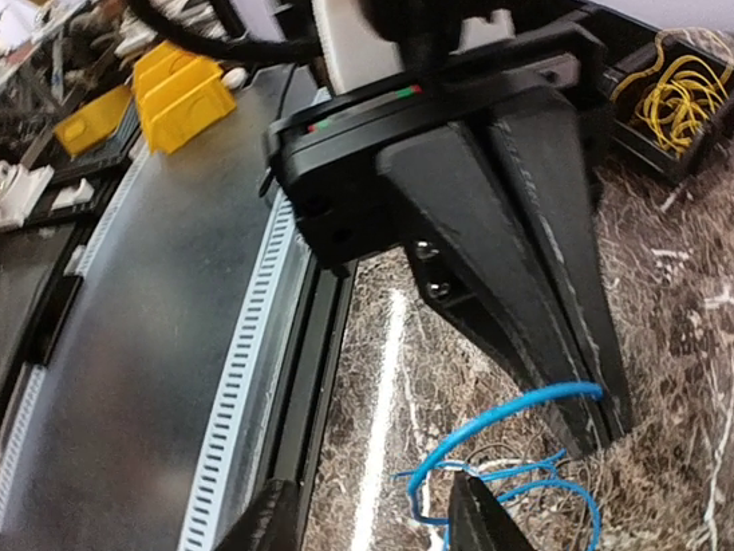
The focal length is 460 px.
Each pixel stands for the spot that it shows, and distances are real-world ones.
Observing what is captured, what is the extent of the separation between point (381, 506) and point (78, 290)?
55.7 centimetres

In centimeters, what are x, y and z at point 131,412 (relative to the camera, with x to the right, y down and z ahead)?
(-26.8, 15.7, 46.4)

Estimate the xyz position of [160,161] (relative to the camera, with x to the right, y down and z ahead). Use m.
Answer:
(-0.360, -0.196, 0.727)

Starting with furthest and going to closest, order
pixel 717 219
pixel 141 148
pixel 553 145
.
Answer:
pixel 141 148 → pixel 717 219 → pixel 553 145

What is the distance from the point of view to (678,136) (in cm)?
40.2

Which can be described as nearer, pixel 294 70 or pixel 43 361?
pixel 43 361

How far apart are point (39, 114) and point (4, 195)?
2.821 metres

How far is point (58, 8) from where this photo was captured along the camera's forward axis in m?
2.634

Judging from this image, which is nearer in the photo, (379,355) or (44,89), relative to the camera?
(379,355)

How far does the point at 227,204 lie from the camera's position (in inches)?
23.59

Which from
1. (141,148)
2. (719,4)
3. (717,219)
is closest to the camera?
(717,219)

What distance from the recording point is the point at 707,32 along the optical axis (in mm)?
512

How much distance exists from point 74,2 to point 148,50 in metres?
2.696

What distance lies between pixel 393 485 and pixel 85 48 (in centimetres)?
381.2

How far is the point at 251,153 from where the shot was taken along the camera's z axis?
647 millimetres

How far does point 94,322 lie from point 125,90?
102.6 cm

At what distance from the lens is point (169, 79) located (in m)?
0.733

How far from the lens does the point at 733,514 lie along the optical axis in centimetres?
24.1

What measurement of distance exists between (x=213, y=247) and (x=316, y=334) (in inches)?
8.11

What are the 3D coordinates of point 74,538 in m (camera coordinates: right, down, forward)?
(-0.335, 0.302, 0.394)

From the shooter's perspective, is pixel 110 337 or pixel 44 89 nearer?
pixel 110 337

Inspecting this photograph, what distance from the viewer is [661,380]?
12.57 inches

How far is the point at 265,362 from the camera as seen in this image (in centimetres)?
44.6
